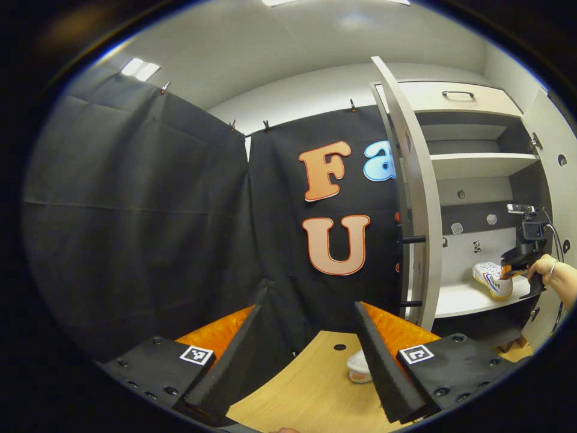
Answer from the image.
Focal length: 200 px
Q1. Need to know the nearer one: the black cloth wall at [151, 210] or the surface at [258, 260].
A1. the black cloth wall at [151, 210]

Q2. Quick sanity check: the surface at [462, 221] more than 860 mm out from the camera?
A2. no

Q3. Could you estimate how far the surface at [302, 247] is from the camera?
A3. about 103.9 cm

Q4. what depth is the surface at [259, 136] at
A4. about 120.4 cm

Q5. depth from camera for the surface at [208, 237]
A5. about 83.6 cm

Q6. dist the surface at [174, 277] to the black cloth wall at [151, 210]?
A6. about 30.1 cm

